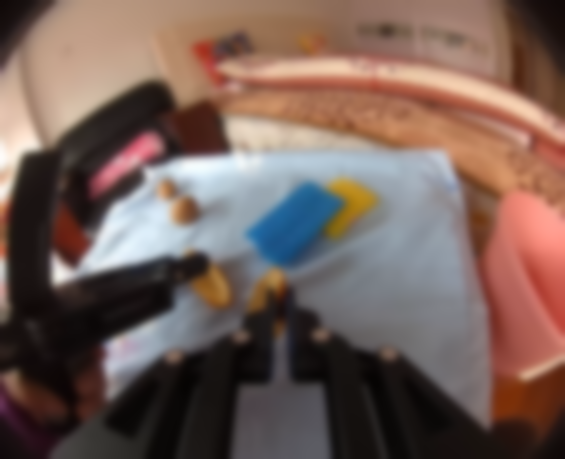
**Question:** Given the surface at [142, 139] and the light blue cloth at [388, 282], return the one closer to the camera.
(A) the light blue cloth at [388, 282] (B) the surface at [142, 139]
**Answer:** (A) the light blue cloth at [388, 282]

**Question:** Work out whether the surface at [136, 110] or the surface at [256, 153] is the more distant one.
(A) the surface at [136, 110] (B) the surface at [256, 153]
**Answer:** (A) the surface at [136, 110]

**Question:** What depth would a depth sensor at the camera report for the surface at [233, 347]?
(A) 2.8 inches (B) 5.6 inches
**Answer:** (A) 2.8 inches

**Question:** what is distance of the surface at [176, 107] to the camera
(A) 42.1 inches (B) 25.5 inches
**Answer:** (A) 42.1 inches

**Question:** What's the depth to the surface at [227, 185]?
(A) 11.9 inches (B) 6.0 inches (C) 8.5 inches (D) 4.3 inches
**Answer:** (A) 11.9 inches

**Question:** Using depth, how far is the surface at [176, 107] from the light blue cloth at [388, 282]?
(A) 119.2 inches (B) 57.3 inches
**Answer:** (B) 57.3 inches

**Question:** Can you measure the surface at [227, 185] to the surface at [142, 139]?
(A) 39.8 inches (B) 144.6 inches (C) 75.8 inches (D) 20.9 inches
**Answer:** (A) 39.8 inches

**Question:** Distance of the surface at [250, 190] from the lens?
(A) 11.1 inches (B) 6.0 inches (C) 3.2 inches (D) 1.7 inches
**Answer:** (A) 11.1 inches

